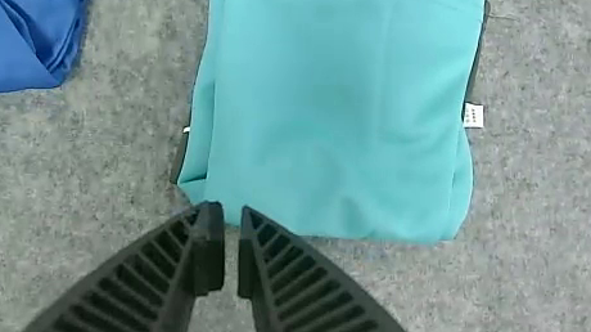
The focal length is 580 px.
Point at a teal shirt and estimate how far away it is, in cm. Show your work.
Location: (341, 89)
Opposite edges: (205, 49), (464, 93)
Span in pixels = √((464 − 205)² + (93 − 49)²) = 263 px
True span ≈ 14.1 cm
Distance = focal length × true span / span in pixels = 580 × 14.1 / 263 = 31.1 cm
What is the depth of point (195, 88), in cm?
29.8
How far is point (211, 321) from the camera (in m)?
0.304
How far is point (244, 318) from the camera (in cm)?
30.9
